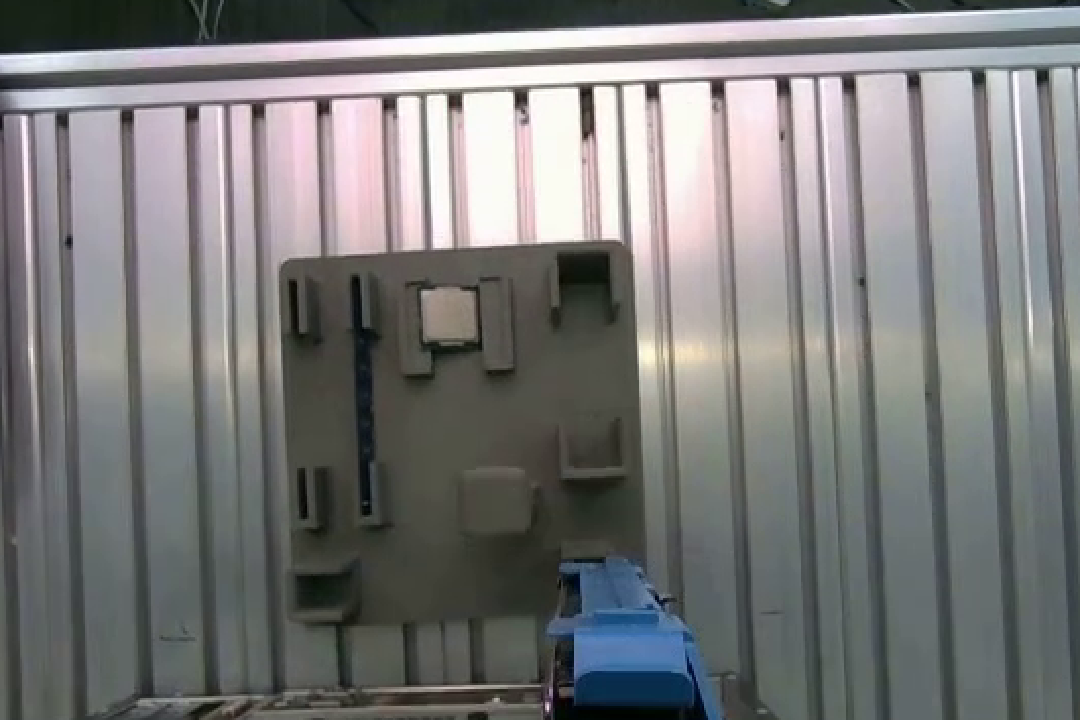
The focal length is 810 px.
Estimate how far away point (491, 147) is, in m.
0.488
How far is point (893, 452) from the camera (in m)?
0.483
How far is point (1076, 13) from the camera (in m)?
0.486
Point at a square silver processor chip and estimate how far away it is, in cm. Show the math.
Position in the image: (448, 308)
Endpoints: (449, 287), (449, 346)
Size in pixels = 346 - 287 = 59 px
Physical size ≈ 3.4 cm
Distance = focal length × physical size / size in pixels = 810 × 3.4 / 59 = 46.7 cm
